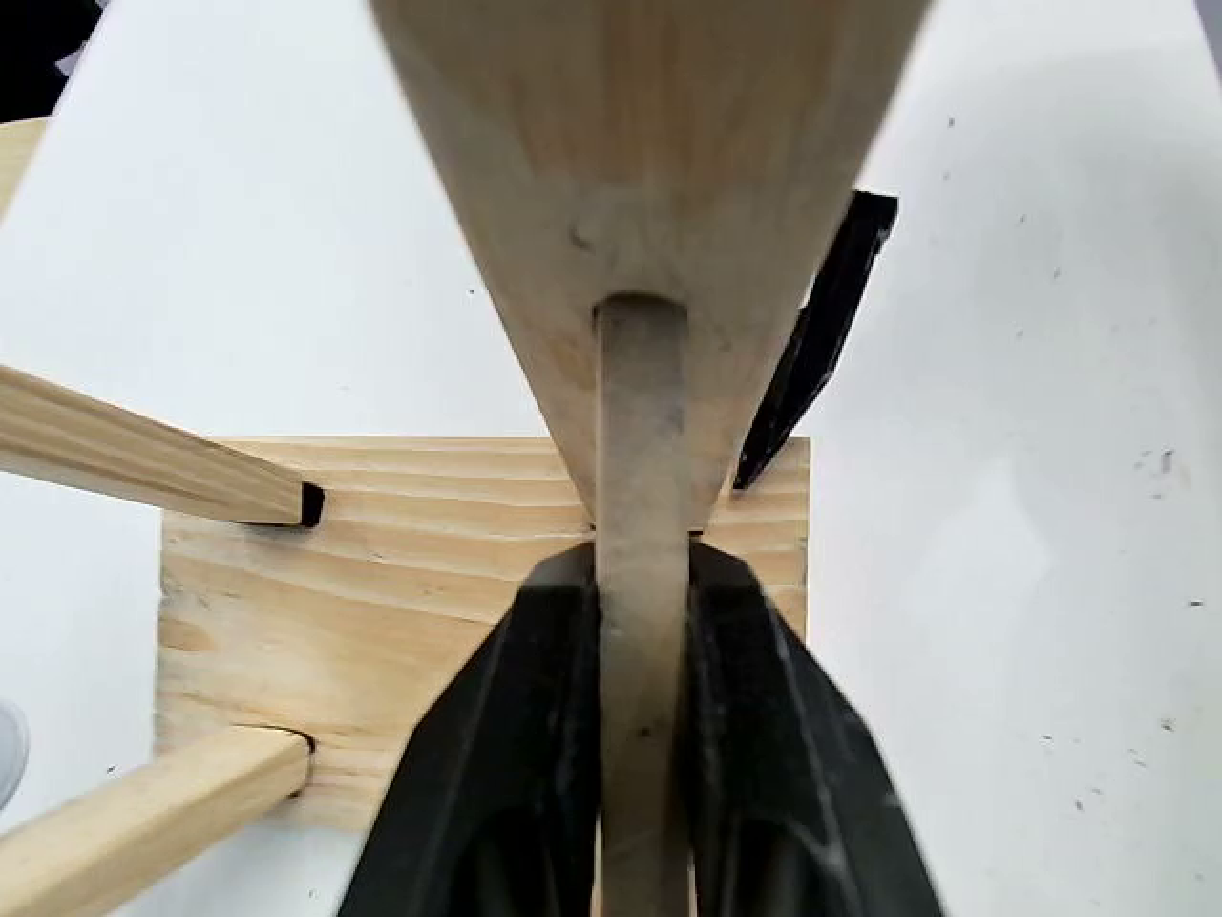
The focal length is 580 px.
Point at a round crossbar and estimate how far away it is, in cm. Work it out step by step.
Pixel: (644, 763)
Endpoints: (600, 605), (686, 605)
Span in the image = 686 − 600 = 86 px
Actual span ≈ 1.1 cm
Depth = focal length × actual span ÷ span in the image = 580 × 1.1 ÷ 86 = 7.4 cm
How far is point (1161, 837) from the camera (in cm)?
19.6
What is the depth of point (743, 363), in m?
0.086
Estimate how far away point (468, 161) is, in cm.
5.7
